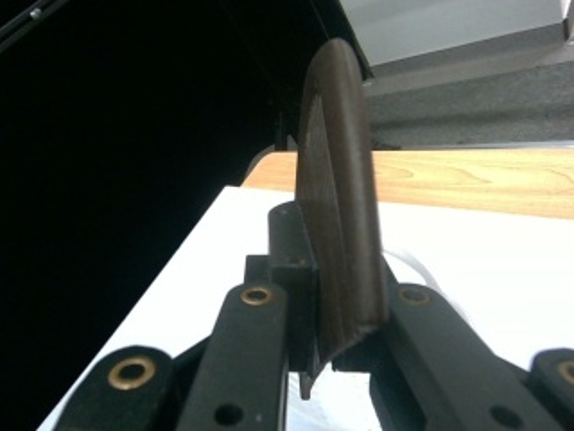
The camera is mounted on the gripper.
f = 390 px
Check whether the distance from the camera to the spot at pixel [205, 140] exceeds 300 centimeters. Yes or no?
No.

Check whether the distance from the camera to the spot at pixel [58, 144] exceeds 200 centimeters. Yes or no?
No.

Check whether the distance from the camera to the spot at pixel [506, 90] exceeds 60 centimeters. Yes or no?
Yes.

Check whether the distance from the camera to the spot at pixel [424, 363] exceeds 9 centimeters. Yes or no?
No.

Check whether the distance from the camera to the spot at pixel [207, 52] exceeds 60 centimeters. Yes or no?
Yes.

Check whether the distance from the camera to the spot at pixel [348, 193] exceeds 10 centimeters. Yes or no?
No.

